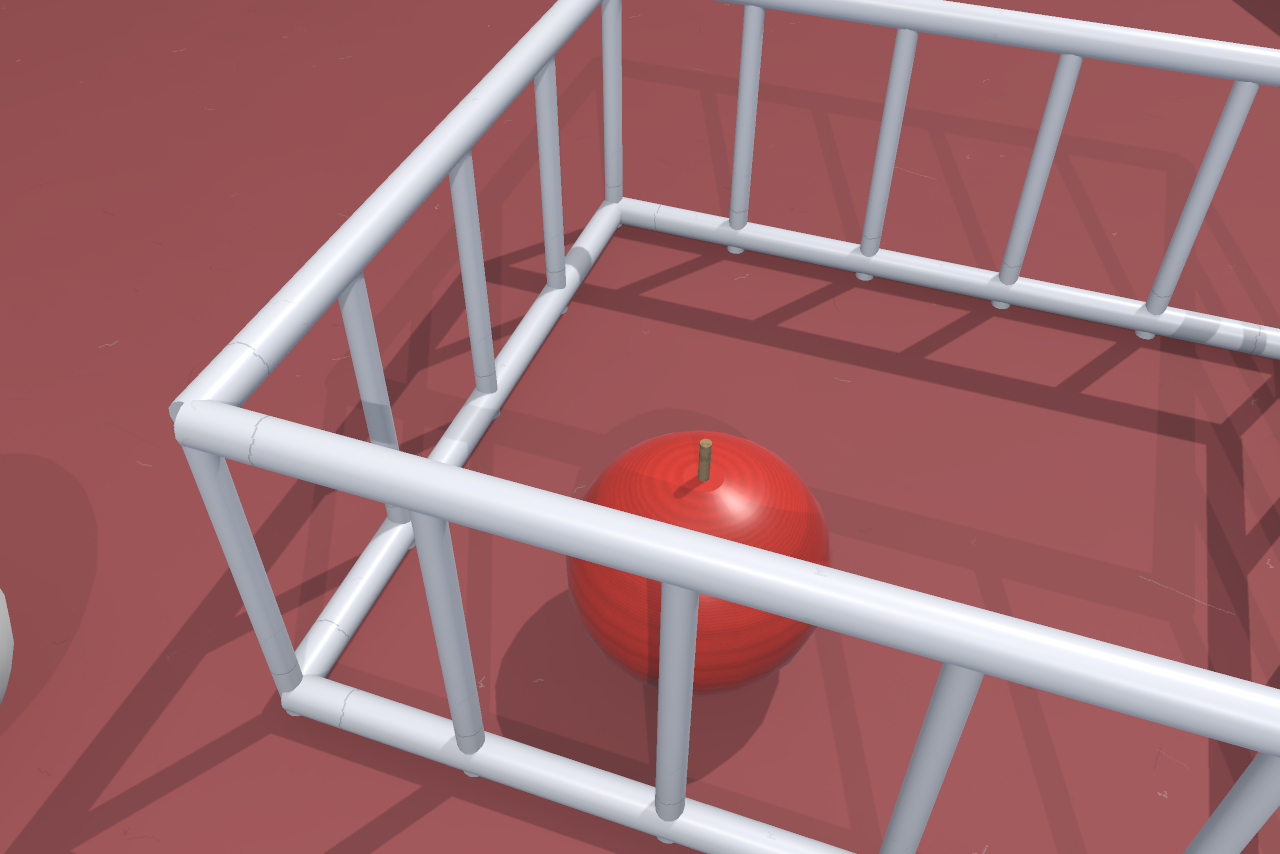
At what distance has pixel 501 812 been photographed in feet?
0.798

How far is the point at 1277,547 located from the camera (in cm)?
29.7

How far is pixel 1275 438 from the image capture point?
1.072 ft

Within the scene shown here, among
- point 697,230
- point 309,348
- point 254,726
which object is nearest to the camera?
point 254,726

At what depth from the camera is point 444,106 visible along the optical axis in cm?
46.4

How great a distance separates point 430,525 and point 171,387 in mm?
186

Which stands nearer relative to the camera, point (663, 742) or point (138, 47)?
point (663, 742)

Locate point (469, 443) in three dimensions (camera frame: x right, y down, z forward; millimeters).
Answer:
(-47, 5, 312)

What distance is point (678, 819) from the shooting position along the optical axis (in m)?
0.231

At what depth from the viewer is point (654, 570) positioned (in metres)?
0.174

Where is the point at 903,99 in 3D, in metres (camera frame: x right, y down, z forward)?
(0.078, -0.097, 0.334)

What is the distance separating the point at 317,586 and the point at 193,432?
102 mm

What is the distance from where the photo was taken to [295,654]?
0.853 feet

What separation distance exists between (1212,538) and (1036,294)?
0.321ft

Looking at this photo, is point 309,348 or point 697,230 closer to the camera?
point 309,348

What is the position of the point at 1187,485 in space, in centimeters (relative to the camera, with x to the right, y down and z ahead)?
(15.2, 1.6, 31.3)

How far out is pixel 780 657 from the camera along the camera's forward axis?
0.791 ft

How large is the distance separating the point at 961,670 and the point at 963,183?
0.970 ft

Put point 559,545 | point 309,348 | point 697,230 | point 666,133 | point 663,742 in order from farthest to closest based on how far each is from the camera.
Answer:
point 666,133, point 697,230, point 309,348, point 663,742, point 559,545

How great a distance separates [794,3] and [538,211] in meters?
0.125

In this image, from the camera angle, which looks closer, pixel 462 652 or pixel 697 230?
pixel 462 652

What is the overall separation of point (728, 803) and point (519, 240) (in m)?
0.219

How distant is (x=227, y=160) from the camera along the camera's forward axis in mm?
433
